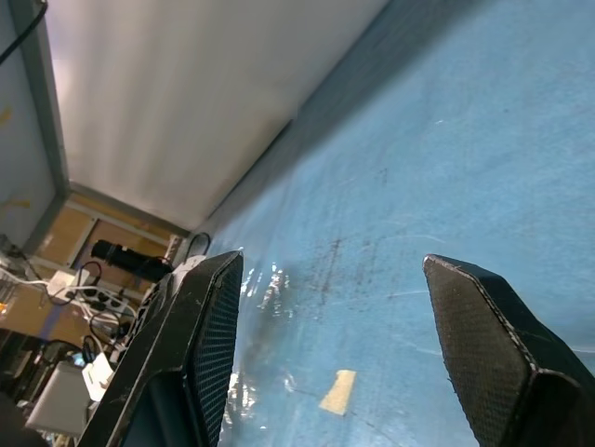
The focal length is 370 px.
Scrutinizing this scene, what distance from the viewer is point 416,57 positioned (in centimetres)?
36.0

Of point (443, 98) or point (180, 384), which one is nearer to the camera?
point (180, 384)

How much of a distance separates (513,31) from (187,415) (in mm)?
294

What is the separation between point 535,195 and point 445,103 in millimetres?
130

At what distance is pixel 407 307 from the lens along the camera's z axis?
221 mm

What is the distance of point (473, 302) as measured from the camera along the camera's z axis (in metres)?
0.077

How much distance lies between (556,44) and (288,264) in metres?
0.309

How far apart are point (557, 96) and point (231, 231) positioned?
689mm

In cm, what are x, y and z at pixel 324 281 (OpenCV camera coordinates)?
(2.8, 5.1, 33.1)

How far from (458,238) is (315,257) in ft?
0.589

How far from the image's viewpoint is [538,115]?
19.4 cm

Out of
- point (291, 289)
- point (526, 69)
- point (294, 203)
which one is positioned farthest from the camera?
point (294, 203)

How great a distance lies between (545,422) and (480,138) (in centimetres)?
20.2

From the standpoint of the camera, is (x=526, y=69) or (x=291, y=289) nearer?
(x=526, y=69)

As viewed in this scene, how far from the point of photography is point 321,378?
26.9 cm

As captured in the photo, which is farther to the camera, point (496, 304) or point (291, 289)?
point (291, 289)

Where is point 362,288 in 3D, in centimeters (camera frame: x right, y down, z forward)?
(5.1, 4.7, 27.4)

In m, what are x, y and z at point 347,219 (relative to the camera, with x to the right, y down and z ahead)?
(0.050, -0.005, 0.344)

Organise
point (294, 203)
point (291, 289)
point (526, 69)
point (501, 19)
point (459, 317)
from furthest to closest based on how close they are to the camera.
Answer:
point (294, 203) → point (291, 289) → point (501, 19) → point (526, 69) → point (459, 317)

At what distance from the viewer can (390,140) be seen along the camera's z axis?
33.6cm

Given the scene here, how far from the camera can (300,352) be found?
31.3 cm

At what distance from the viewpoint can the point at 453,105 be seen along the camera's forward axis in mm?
268

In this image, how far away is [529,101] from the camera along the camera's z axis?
20.4 centimetres
